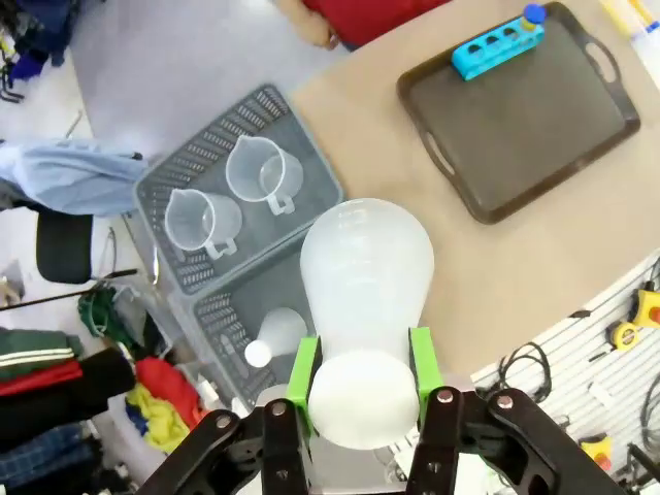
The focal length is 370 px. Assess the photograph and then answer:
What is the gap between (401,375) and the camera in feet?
0.376

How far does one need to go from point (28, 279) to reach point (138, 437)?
1350 millimetres

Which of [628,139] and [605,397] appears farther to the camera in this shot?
[605,397]

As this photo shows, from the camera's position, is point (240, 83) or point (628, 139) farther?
point (240, 83)

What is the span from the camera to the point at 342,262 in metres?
0.182

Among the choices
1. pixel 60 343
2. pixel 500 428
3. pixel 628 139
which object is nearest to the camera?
pixel 500 428

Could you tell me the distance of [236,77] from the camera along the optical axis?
1.624 m

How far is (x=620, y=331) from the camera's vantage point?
62.5 cm

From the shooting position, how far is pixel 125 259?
1811mm

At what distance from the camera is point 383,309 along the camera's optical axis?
0.151 m

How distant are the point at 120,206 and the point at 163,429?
1040 mm

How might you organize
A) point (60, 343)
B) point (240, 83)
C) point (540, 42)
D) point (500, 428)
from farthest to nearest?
point (240, 83) → point (60, 343) → point (540, 42) → point (500, 428)

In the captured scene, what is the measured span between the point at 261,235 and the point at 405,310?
0.529 metres

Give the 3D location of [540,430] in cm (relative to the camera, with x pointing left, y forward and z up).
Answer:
(-5.5, 8.0, -4.7)

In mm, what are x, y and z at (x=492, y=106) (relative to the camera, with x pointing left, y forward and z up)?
(-270, 561, 248)

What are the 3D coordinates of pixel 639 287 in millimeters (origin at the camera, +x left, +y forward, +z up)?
(-699, 644, -77)

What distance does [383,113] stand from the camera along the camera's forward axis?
60.6 cm

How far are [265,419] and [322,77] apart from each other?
0.634 metres

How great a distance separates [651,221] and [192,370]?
1835mm

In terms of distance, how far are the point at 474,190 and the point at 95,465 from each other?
148.9 centimetres

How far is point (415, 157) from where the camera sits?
0.602 meters

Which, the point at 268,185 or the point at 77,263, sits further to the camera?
the point at 77,263

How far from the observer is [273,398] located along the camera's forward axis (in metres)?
0.122
